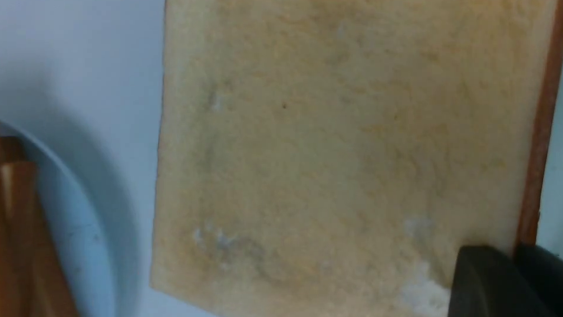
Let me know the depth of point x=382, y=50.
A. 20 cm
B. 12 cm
B

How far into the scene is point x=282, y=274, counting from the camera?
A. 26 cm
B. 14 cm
B

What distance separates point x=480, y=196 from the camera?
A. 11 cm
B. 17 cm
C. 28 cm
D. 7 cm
A

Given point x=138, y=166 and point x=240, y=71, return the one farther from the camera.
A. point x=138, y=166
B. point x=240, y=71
A

